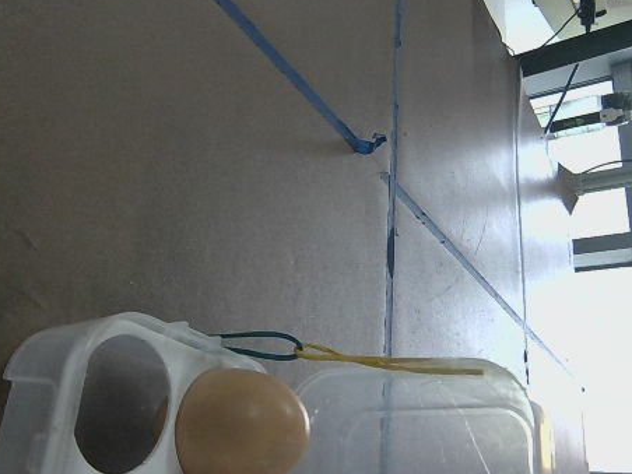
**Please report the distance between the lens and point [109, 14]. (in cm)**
Close to 26.4 centimetres.

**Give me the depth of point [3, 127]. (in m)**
Somewhere near 0.212 metres.

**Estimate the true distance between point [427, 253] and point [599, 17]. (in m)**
Estimated: 0.740 metres.

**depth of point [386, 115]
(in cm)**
The depth is 51.8 centimetres.

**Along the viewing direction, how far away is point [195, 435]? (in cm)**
That's 21.7 centimetres.

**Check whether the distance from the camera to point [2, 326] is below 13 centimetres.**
no

